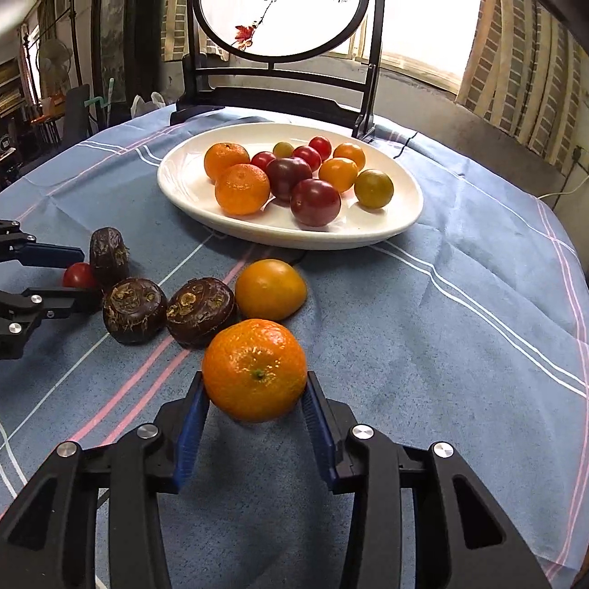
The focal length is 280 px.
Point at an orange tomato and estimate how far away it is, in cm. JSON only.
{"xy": [271, 290], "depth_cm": 14.7}
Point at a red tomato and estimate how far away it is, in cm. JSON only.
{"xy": [78, 275], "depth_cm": 15.9}
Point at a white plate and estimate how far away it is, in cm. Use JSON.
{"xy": [182, 181], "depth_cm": 24.3}
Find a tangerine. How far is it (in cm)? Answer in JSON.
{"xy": [255, 369], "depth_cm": 10.0}
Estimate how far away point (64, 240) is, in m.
0.22
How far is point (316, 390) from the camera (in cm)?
10.3
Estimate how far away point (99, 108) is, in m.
1.22
